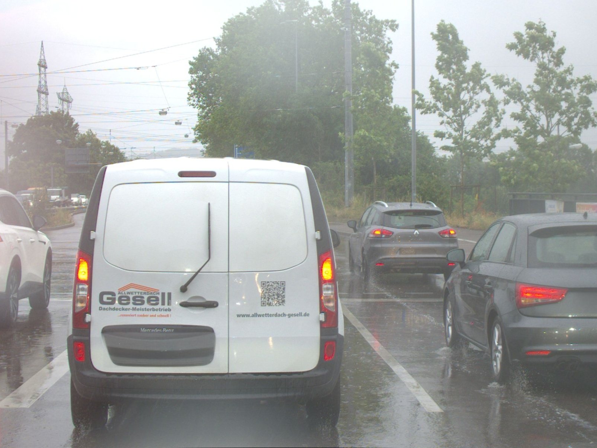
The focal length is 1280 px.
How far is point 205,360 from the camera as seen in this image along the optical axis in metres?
7.62

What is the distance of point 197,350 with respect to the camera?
24.9 ft

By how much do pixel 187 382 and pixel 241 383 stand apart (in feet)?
1.05

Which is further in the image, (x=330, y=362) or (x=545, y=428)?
(x=545, y=428)

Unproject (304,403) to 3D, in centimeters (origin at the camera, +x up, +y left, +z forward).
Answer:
(-107, -4, 765)

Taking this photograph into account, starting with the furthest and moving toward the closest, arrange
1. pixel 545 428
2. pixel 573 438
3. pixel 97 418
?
pixel 573 438, pixel 545 428, pixel 97 418

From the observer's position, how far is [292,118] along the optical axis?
77.6 m

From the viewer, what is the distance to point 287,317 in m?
7.65

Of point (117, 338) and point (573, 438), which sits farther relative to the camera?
point (573, 438)

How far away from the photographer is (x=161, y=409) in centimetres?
757

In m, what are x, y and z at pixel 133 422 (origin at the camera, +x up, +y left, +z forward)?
(-1.17, 0.97, 7.54)

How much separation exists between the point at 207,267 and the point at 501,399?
330 centimetres

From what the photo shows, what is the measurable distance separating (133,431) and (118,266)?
0.98 m

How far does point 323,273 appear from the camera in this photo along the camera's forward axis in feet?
25.3

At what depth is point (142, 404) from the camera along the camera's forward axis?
24.7 ft

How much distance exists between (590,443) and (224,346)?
11.2ft

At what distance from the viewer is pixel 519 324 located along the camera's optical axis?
9.93m

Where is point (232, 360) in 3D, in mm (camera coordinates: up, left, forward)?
(-809, 394, 7611)

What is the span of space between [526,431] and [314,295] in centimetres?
280

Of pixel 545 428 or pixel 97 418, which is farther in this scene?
pixel 545 428

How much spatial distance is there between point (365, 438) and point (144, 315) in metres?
1.59

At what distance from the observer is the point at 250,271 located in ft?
25.0

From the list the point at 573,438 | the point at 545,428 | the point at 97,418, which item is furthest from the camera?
the point at 573,438
